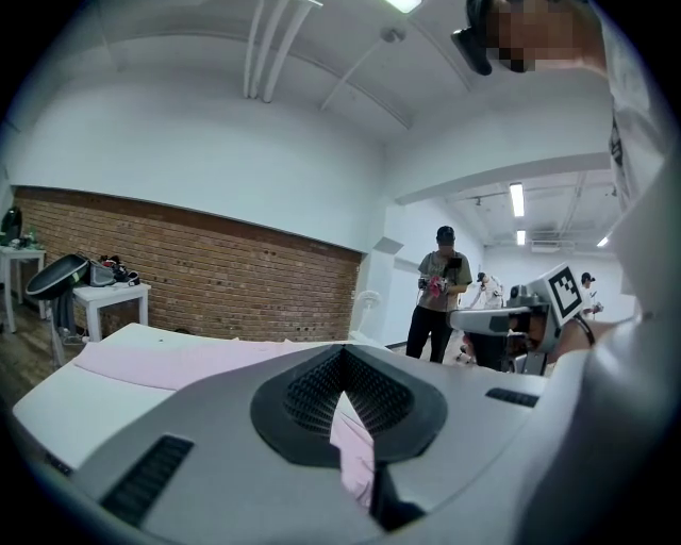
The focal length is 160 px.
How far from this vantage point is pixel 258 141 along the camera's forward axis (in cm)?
120.6

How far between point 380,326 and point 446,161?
2059 mm

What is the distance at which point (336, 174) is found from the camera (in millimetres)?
1672

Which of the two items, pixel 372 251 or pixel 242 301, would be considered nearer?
pixel 242 301

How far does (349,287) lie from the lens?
1992 millimetres

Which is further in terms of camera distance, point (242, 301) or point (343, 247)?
point (343, 247)

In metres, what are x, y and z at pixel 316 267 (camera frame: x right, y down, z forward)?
(-0.267, 0.003, 1.752)

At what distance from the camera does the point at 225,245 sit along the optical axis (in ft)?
4.138

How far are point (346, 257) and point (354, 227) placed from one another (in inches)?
14.72

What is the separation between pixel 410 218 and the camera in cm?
249.0

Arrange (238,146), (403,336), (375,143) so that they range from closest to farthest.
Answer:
(238,146) < (375,143) < (403,336)

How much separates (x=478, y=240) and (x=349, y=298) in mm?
5392

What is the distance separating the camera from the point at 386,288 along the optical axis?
2051mm

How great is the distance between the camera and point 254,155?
3.984 ft

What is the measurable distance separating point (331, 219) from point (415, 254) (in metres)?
1.658

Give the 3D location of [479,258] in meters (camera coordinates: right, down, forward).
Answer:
(4.809, -0.321, 4.565)

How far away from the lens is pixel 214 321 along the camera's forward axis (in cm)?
122.0

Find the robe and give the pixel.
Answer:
(160, 362)

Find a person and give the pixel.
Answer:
[442,293]
